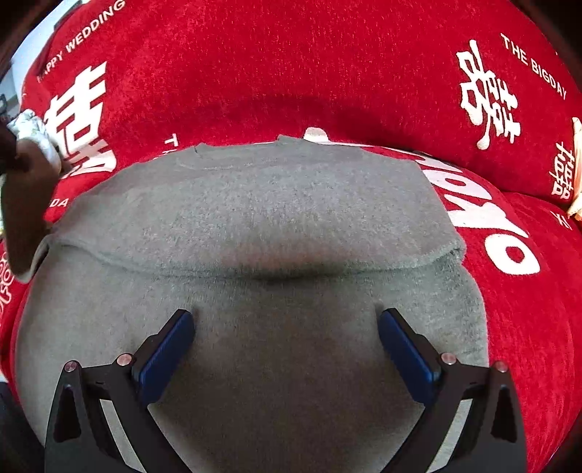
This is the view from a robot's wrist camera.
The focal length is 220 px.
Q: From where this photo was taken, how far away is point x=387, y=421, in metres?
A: 0.074 metres
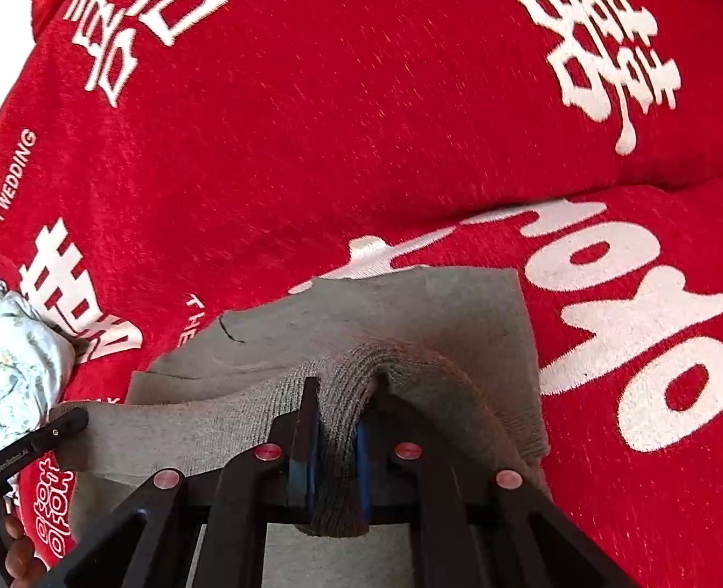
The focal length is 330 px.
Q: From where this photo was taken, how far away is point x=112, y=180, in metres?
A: 0.304 metres
